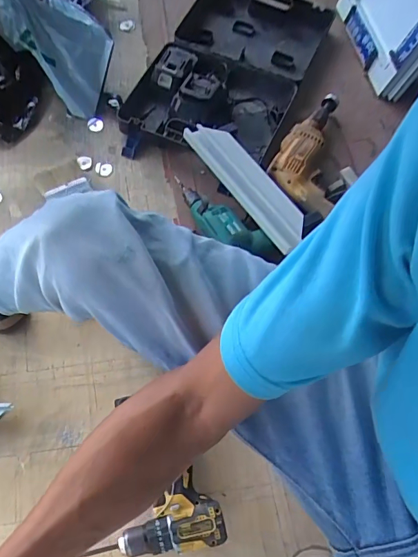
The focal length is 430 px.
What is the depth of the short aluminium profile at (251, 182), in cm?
83.0
